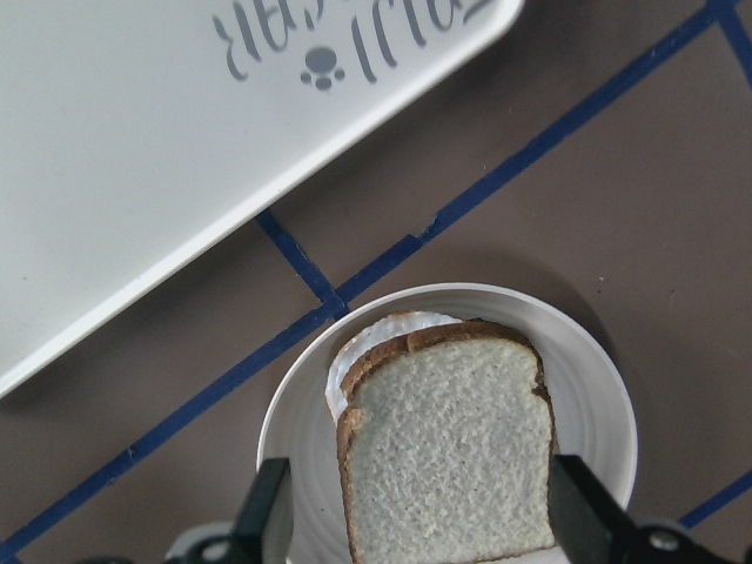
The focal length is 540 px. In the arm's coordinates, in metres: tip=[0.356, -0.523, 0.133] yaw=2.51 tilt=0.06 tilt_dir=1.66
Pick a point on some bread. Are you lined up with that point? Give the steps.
Bread: at (454, 454)
Going straight down, the gripper lands at: (398, 385)
Gap right in the picture ≈ 0.026 m
Gap up in the picture ≈ -0.036 m
Picture right, in the arm's axes = (cos(yaw), sin(yaw)) = (cos(2.51), sin(2.51)) = (-0.807, 0.590)
Picture up, in the arm's axes = (-sin(yaw), cos(yaw)) = (-0.590, -0.807)
Move = gap right × picture right + gap up × picture up = 0.026 × (-0.807, 0.590) + (-0.036) × (-0.590, -0.807) = (0.000, 0.044) m
New position = tip + move = (0.356, -0.523) + (0.000, 0.044) = (0.356, -0.479) m
Length of the move = √(0.000² + 0.044²) = 0.044 m
Lined up (within 0.02 m)? 0.044 ≥ 0.02, so no
